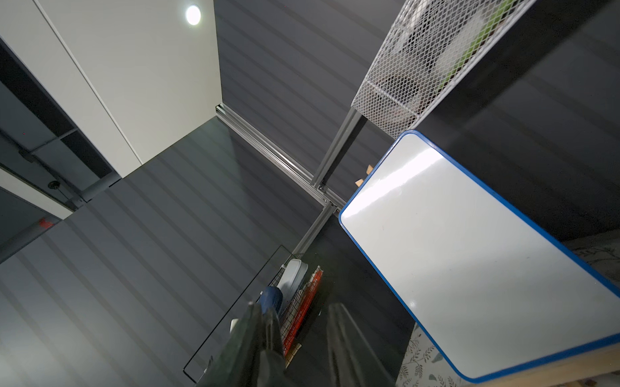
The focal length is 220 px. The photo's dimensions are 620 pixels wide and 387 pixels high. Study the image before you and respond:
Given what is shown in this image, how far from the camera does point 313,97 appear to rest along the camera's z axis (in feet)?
1.980

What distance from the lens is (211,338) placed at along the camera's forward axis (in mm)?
555

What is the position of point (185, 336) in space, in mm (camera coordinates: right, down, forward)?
(-308, 329, 543)

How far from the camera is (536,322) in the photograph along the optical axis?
0.285 metres

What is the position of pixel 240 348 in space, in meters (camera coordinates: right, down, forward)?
(-0.022, 0.045, 0.070)

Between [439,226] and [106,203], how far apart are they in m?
0.830

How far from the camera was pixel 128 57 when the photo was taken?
4.219ft

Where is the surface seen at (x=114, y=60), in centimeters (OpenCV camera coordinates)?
(-117.0, -74.0, 124.7)

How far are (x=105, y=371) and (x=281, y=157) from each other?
27.43 inches

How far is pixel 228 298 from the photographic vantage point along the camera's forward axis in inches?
23.76

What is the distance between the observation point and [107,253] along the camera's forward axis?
568mm

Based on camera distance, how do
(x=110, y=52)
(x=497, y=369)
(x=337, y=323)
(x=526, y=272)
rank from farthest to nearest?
(x=110, y=52) > (x=497, y=369) > (x=526, y=272) > (x=337, y=323)

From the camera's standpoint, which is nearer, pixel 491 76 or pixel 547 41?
pixel 547 41

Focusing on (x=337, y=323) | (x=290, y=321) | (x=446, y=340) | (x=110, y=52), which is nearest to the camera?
(x=337, y=323)

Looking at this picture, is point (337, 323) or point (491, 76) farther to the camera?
point (491, 76)

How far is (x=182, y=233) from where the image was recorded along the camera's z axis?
0.641m

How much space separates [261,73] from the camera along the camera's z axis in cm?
65.1

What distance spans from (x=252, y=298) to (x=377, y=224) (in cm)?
40.8

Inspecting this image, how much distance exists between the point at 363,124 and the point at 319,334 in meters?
0.532

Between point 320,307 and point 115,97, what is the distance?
177.0 cm

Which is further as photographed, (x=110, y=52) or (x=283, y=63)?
(x=110, y=52)

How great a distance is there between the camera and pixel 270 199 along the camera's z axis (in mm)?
773

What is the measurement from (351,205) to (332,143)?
0.249 m
